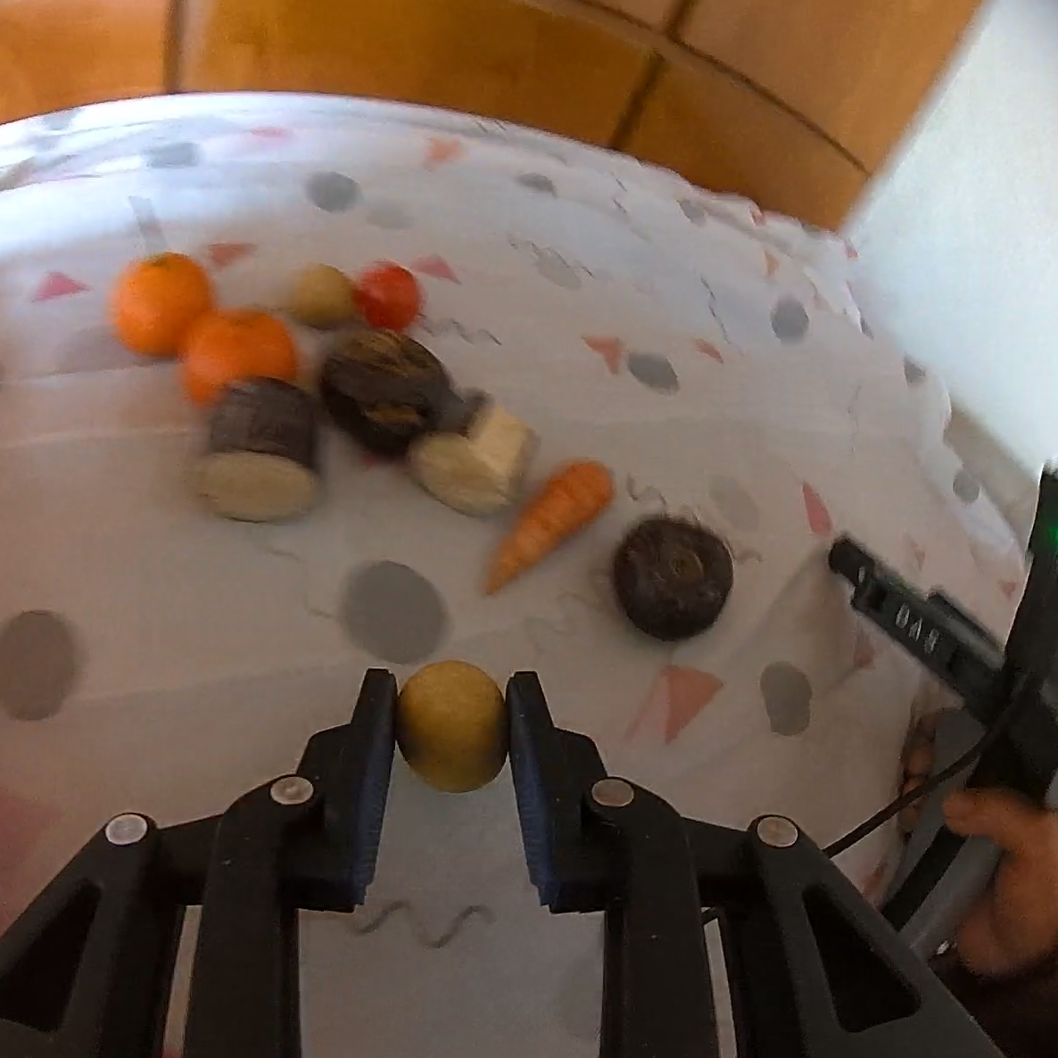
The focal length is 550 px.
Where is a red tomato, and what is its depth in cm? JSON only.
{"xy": [387, 297], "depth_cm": 20.0}
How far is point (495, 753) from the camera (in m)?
0.107
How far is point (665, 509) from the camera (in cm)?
20.6
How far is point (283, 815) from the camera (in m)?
0.067
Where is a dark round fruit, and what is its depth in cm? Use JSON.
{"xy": [673, 574], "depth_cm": 16.1}
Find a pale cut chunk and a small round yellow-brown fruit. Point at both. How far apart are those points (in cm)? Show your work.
Pale cut chunk: at (476, 467), depth ~ 16.0 cm
Small round yellow-brown fruit: at (452, 736), depth ~ 10.3 cm
Difference across the image ~ 6.1 cm
Depth difference = 16.0 - 10.3 = 5.7 cm
Distance = sqrt(difference across the image**2 + depth difference**2) = sqrt(6.1**2 + 5.7**2) = 8.3 cm
